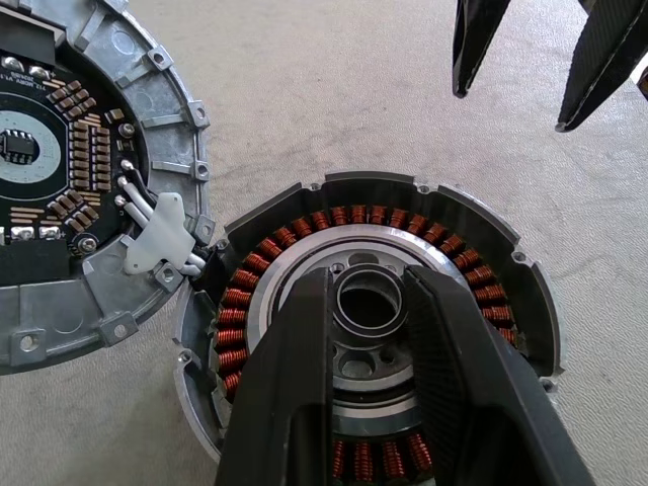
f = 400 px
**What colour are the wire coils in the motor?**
They're a copper orange.

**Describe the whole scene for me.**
An opened motor sits on a light grey textured surface, with a ring of wire coils around a metal centre and a hollow round hub. To its left is a round grey metal part holding a black circuit board, with wires running along its edge towards the motor. Black gripper fingers reach in from the bottom over the motor, and two more dark pointed tips show at the top right.

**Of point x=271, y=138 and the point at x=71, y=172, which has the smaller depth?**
the point at x=71, y=172

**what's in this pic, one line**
Black gripper fingers over an opened motor with exposed coils, next to a round metal part with a circuit board in it.

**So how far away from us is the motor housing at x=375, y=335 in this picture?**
3.9 inches

